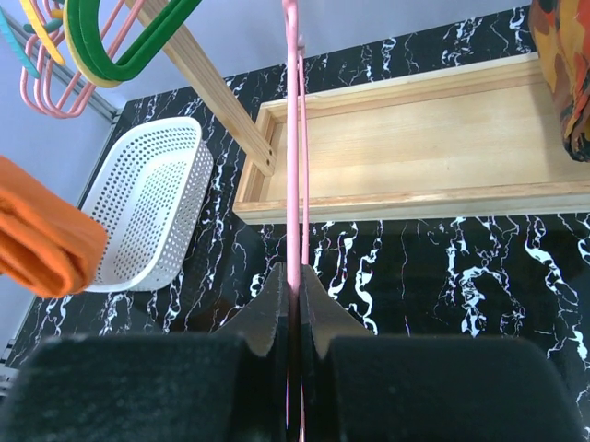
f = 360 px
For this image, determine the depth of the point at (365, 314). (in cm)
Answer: Close to 49 cm.
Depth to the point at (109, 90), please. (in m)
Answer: Around 0.98 m.
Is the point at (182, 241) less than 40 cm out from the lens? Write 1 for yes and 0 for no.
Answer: 0
